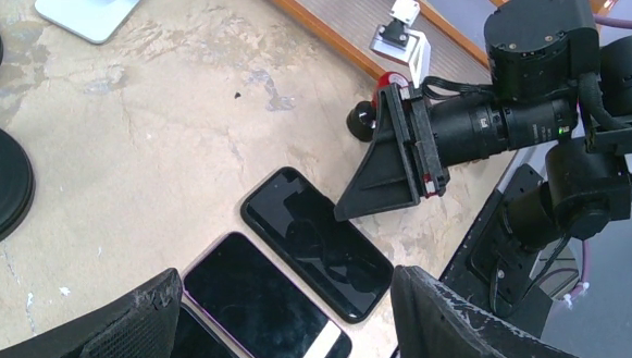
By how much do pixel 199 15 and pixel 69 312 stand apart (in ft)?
1.076

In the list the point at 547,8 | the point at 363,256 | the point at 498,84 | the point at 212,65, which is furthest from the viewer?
the point at 212,65

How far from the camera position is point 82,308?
331 millimetres

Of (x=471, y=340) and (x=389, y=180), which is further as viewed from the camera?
(x=389, y=180)

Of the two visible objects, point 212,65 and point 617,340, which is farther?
point 617,340

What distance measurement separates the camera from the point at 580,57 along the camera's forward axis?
316 millimetres

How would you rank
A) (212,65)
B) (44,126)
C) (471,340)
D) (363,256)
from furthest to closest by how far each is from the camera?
(212,65) → (363,256) → (44,126) → (471,340)

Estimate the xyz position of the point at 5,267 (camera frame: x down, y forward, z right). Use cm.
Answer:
(6.2, 32.3, -21.7)

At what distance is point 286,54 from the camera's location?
53.4 cm

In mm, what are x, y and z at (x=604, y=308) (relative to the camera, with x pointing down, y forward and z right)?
(157, 552, 349)

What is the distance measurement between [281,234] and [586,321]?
15.03 inches

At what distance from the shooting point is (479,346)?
85mm

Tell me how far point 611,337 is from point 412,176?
36.3cm

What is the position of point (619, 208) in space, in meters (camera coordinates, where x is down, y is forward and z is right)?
(0.026, 0.407, 0.269)

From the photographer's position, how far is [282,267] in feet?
1.345

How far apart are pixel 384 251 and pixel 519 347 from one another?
38.4 centimetres

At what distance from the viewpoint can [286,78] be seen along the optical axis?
51.8cm

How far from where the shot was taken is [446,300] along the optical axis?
0.112 meters

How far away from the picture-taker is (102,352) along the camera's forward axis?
0.300 feet

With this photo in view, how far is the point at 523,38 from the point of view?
1.016ft

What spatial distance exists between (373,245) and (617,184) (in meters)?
0.219

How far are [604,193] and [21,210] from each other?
1.543ft

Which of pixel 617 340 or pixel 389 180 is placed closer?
pixel 389 180
